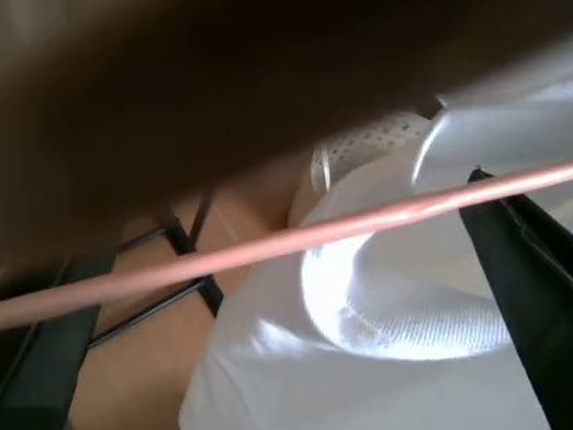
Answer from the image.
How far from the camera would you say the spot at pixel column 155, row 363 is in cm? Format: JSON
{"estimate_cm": 98.1}

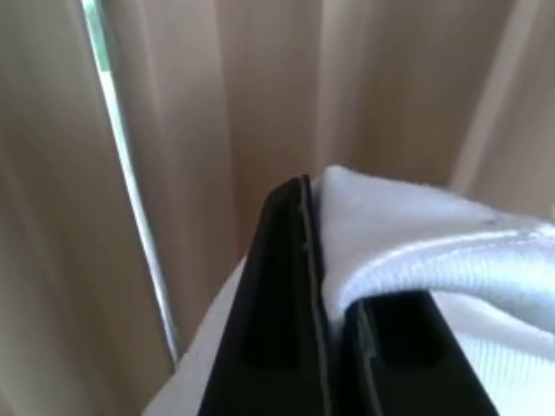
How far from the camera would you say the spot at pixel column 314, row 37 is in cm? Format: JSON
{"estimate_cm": 51.8}

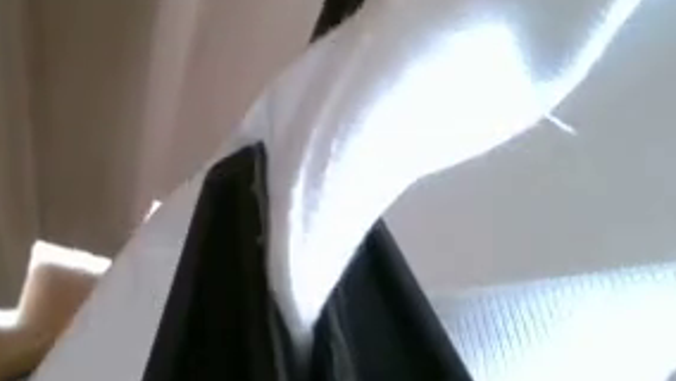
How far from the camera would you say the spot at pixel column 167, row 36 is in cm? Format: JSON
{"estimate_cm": 76.1}

